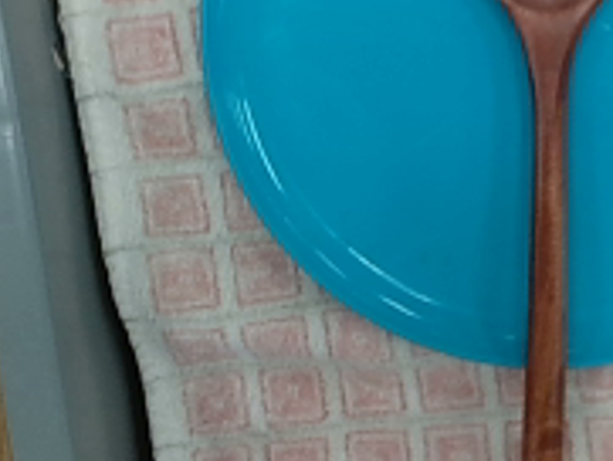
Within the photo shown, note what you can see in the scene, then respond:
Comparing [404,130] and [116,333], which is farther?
[116,333]

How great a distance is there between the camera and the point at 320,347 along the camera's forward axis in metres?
0.29

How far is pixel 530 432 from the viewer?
27.0 cm

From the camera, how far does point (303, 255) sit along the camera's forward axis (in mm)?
277

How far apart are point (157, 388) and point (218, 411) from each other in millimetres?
19

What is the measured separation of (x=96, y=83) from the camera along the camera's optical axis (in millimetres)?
280

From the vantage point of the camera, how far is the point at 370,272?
277 millimetres

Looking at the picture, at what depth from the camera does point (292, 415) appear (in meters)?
0.29

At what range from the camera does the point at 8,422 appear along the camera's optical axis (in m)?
0.27

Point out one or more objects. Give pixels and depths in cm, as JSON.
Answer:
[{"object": "pink checkered cloth", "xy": [272, 425], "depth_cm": 29.5}, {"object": "plate", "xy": [357, 86], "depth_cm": 27.0}]

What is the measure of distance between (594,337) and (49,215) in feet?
0.48

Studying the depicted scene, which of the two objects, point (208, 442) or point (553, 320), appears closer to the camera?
point (553, 320)

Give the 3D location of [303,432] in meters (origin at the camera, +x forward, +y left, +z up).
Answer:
(0.294, 0.001, -0.056)

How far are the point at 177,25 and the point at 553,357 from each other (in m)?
0.13

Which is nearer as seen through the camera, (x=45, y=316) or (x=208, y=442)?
(x=45, y=316)

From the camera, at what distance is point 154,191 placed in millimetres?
285

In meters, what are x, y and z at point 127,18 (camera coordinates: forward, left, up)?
(0.277, 0.048, 0.057)
